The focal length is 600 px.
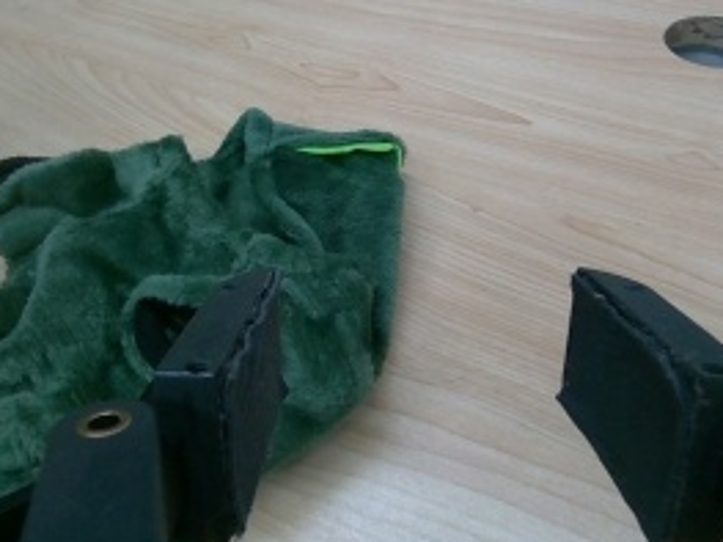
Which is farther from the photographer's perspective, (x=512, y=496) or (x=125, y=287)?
(x=125, y=287)

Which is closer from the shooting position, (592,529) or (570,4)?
(592,529)

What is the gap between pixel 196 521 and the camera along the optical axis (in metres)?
0.07

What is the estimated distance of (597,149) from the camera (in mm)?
267

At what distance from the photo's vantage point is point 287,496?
7.29 inches

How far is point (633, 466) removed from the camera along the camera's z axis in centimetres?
8.2

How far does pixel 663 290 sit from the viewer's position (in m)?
0.22

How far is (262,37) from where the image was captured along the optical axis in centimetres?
35.8

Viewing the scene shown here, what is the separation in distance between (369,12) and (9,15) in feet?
0.82

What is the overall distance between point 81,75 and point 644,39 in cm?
31.9

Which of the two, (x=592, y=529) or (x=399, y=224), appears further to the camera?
(x=399, y=224)

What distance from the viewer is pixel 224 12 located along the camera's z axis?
38.3 centimetres

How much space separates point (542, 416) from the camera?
192 millimetres

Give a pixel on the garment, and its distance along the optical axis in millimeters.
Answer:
(147, 287), 200 millimeters

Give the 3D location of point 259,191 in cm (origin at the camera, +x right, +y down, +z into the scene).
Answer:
(-4.0, -3.2, 23.8)

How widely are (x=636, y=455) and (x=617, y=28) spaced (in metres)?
0.31

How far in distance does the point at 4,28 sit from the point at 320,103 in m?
0.25

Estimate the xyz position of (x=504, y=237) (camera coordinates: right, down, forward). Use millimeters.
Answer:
(58, -13, 241)
